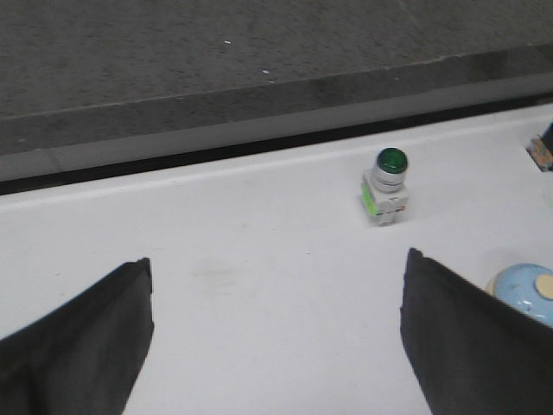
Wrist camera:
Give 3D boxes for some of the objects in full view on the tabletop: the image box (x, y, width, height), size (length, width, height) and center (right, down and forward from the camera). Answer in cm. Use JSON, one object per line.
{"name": "white bottle with green cap", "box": [362, 148, 47, 78], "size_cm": [3.3, 3.1, 8.2], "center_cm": [9.5, -1.4, 37.3]}

